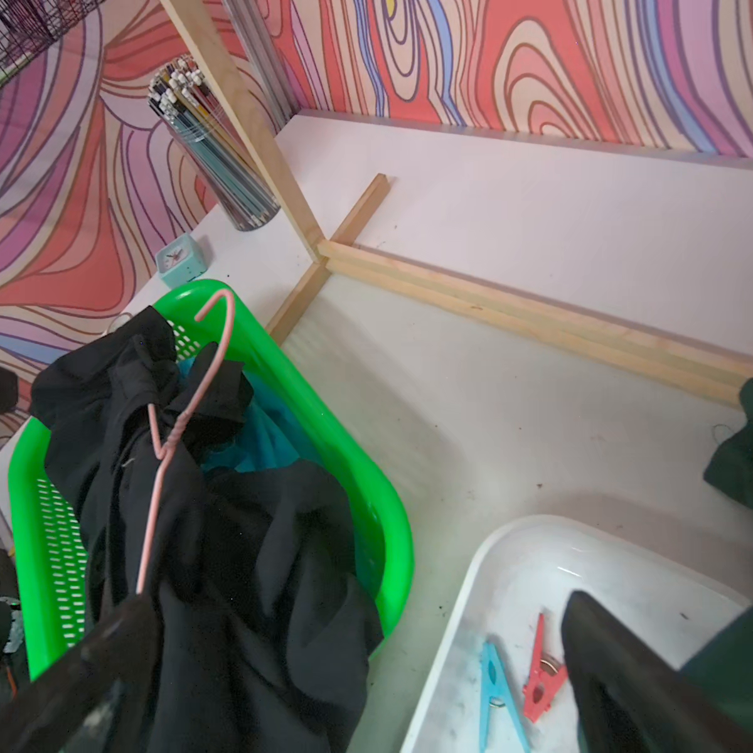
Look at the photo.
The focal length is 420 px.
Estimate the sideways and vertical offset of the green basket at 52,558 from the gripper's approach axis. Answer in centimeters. 26.3 centimeters left, then 19.5 centimeters down.
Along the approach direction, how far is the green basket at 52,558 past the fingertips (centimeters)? 18.6 centimeters.
